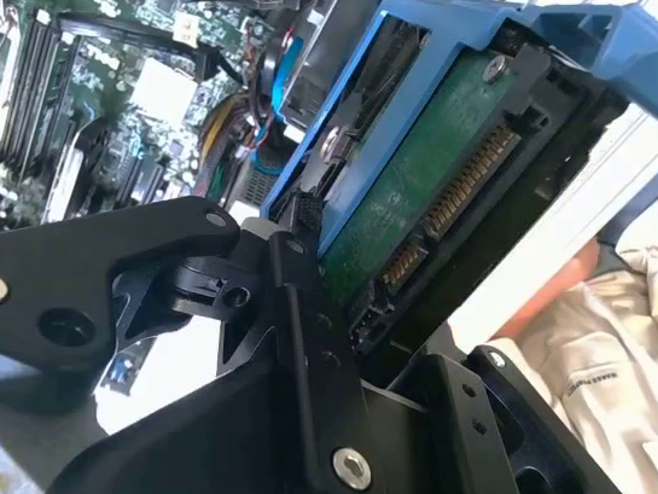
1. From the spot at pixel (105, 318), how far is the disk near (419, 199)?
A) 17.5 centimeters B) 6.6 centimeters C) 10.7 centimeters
B)
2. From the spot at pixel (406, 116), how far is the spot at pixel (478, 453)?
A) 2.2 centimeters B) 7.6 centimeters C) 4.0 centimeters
B)
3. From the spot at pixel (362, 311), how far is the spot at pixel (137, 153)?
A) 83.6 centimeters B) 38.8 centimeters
B)
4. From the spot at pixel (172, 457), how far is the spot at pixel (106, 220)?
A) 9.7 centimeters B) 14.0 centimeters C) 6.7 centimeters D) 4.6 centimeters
D)
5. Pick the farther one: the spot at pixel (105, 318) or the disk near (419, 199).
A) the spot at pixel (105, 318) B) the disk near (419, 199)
B)
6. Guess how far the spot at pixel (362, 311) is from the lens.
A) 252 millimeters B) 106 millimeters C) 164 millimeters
B)
